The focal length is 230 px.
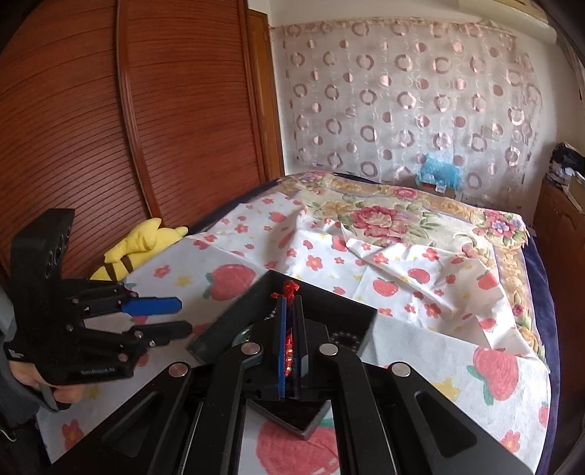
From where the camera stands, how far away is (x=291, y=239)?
724 mm

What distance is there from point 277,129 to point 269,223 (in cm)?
154.6

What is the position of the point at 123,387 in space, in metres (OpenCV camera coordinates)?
(-0.203, 0.177, 0.175)

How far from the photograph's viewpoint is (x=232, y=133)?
1078mm

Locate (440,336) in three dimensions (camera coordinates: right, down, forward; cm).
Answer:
(17.0, 11.1, 20.8)

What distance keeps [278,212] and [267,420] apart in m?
0.902

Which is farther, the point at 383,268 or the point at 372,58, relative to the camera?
the point at 372,58

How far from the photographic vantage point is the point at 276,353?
7.5 centimetres

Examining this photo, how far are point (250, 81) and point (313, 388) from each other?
4.440ft

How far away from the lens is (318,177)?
1.364 metres

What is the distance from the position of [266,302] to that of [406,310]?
455mm

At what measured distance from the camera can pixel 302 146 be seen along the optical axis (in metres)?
2.139

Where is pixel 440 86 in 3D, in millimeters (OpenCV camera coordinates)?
(1116, -1149, 1192)

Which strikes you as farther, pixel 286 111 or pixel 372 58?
pixel 286 111

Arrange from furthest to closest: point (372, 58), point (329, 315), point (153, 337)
1. point (372, 58)
2. point (329, 315)
3. point (153, 337)

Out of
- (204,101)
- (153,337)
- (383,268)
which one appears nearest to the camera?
(153,337)

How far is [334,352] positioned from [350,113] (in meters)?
2.038

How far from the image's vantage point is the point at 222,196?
113.9 cm

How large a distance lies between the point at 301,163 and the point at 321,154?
0.831 ft

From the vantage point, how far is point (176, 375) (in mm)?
60

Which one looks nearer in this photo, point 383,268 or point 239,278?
point 239,278

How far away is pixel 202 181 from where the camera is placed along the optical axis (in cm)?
101.2

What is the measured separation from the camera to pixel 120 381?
0.182 meters
